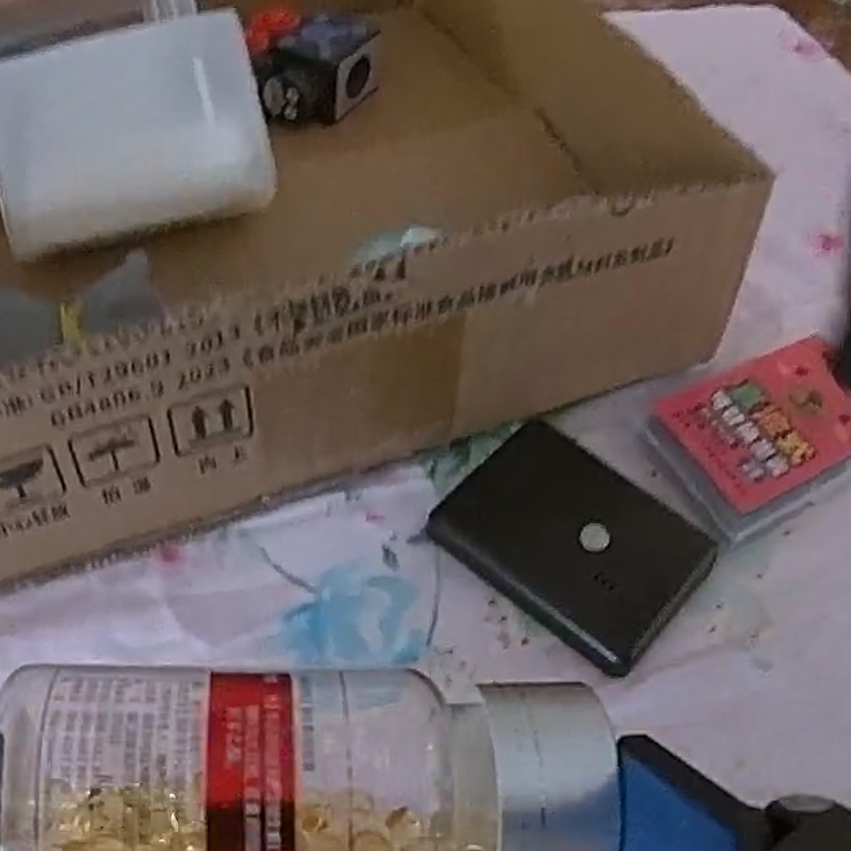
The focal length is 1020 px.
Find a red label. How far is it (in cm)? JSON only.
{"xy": [250, 785], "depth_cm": 12.0}
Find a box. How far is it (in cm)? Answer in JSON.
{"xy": [476, 49], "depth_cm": 38.1}
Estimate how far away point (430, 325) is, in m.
0.238
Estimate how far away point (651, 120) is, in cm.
28.6
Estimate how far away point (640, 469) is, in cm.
28.4
